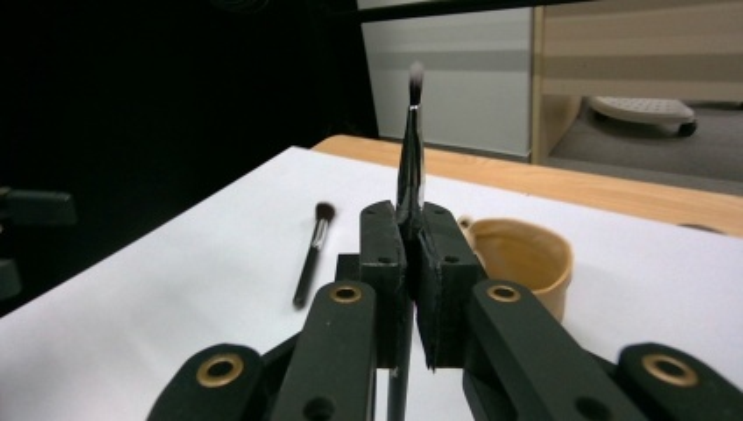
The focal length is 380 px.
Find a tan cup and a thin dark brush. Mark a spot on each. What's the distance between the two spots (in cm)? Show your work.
Tan cup: at (528, 255), depth ≈ 26.4 cm
Thin dark brush: at (412, 144), depth ≈ 9.3 cm
Gap in the image plane ≈ 11.0 cm
Depth gap = 26.4 - 9.3 = 17.1 cm
Total distance = √(gap in the image plane² + depth gap²) = √(11.0² + 17.1²) = 20.3 cm
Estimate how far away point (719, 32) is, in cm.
103.2
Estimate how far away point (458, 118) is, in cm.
159.1
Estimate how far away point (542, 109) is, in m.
1.423
